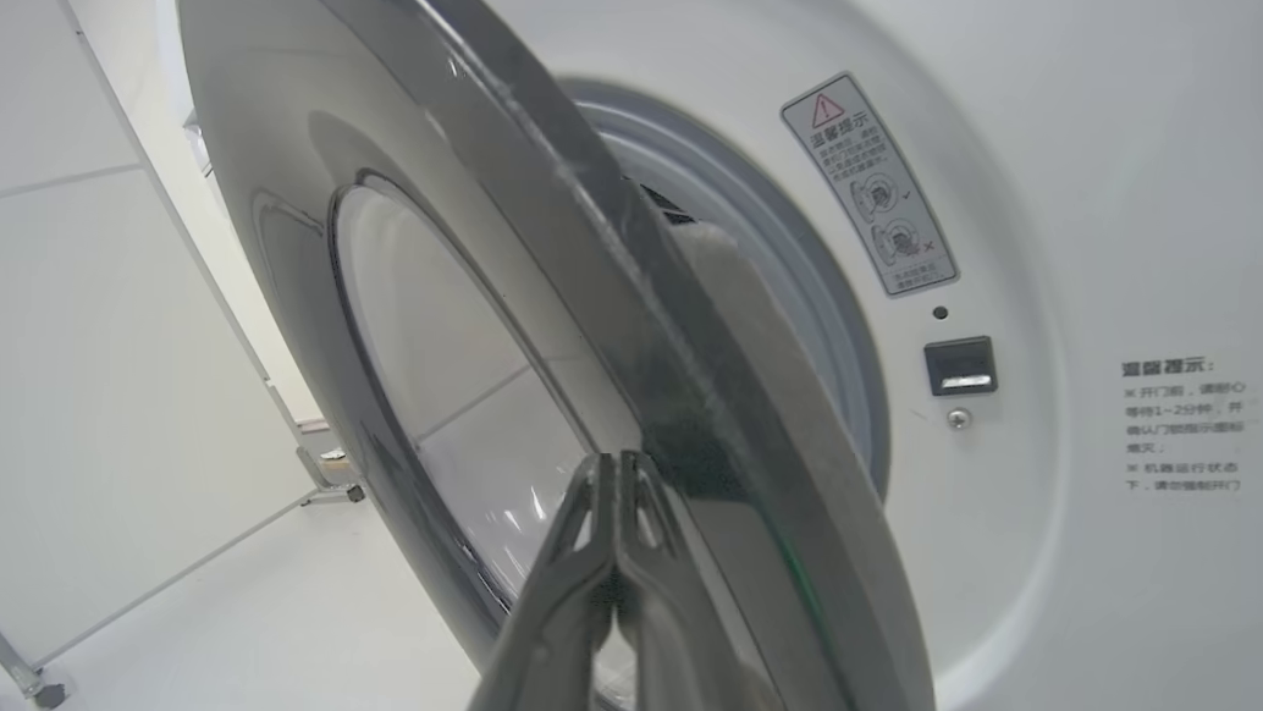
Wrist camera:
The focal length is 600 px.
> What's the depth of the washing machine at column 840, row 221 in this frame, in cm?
approximately 23.2 centimetres
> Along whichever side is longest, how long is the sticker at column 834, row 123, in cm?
approximately 8.4 centimetres
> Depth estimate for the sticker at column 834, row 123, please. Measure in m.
approximately 0.217 metres
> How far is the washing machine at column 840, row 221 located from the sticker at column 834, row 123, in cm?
approximately 3.6 centimetres
